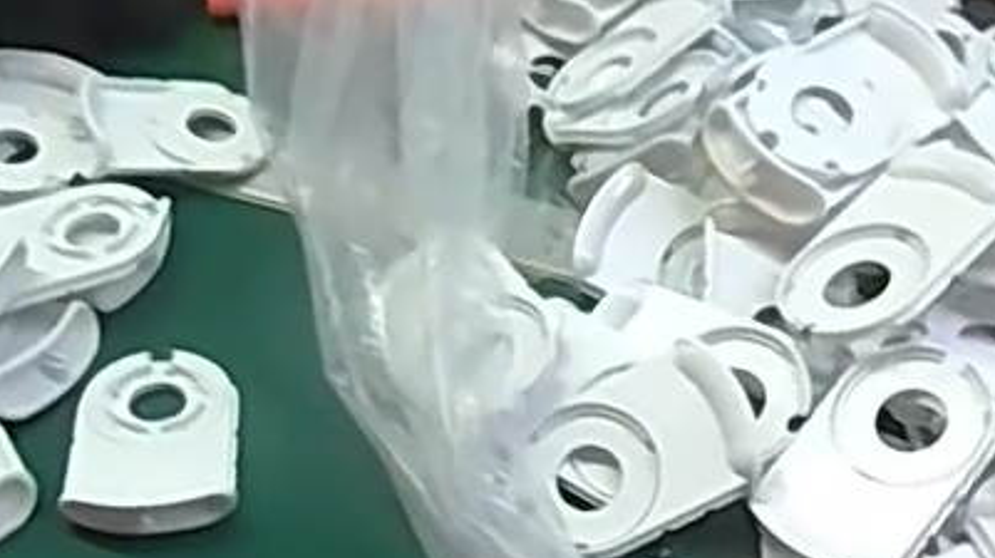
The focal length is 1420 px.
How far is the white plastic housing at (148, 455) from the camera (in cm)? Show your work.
Opposite edges: (148, 352), (148, 536)
Real span ≈ 6.6 cm
Apparent span = 536 - 352 = 184 px
Depth = focal length * real span / apparent span = 1420 * 6.6 / 184 = 50.9 cm
